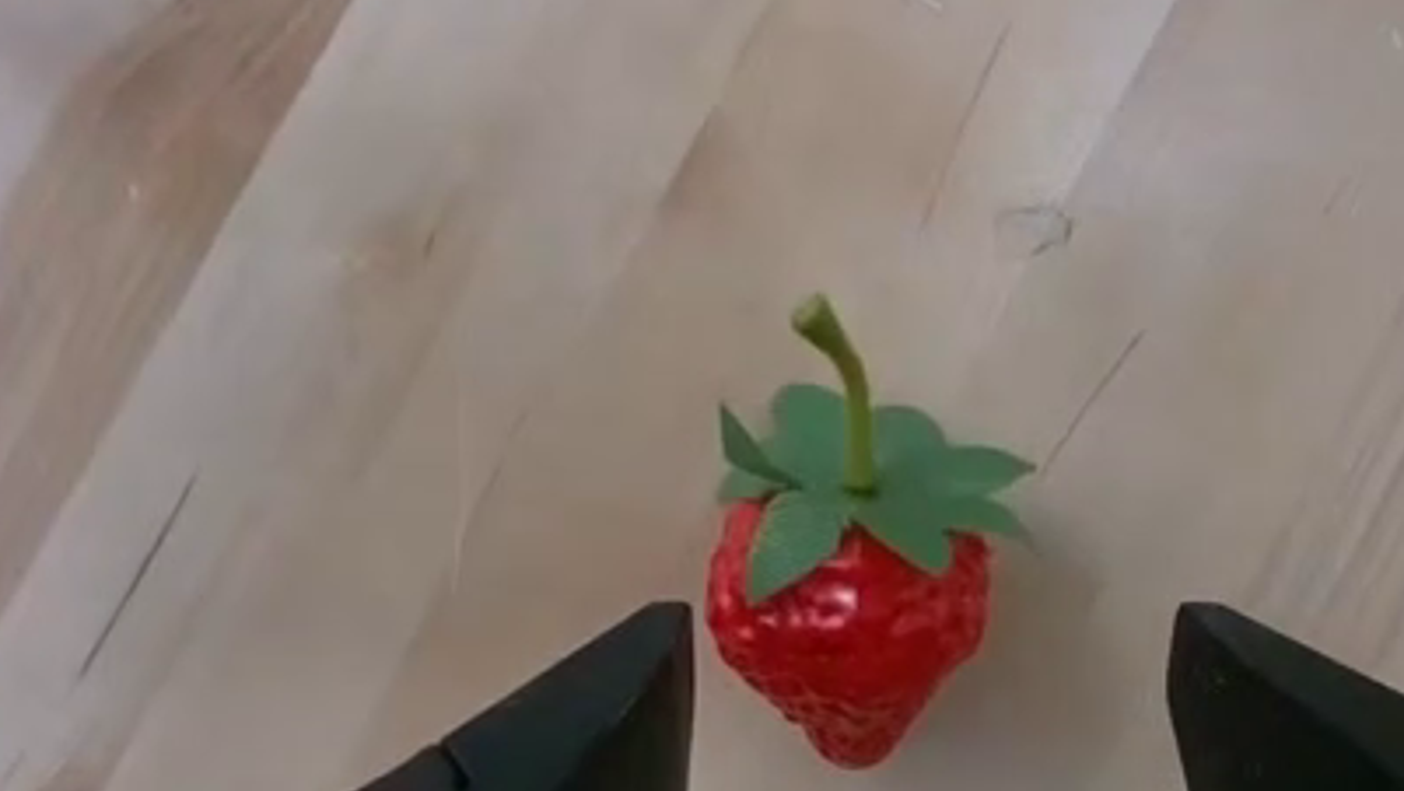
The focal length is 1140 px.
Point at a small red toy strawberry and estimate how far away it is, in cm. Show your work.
Pixel: (849, 593)
Endpoints: (723, 445), (976, 650)
Span in pixels = sqrt((976 - 723)**2 + (650 - 445)**2) = 326 px
Actual span ~ 3.5 cm
Depth = focal length * actual span / span in pixels = 1140 * 3.5 / 326 = 12.2 cm
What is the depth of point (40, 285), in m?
0.133
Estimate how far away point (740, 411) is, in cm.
14.2
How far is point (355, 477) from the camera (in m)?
0.137
